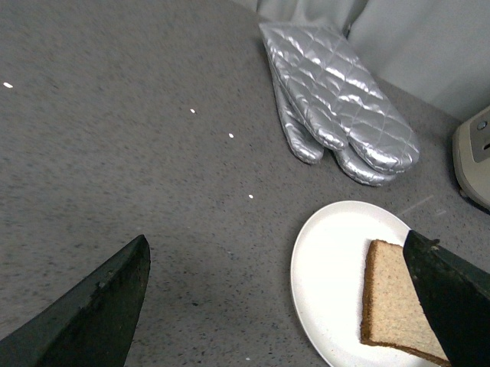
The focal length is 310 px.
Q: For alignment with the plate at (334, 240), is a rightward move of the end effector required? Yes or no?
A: yes
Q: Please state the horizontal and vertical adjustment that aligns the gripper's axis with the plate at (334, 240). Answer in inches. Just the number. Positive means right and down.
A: 3.6, 6.1
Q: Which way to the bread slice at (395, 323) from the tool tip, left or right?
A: right
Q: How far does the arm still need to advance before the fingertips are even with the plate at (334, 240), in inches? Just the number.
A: 7.4
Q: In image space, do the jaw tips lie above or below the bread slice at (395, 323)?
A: above
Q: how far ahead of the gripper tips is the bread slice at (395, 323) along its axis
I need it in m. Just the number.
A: 0.113
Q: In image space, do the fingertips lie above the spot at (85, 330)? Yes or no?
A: yes
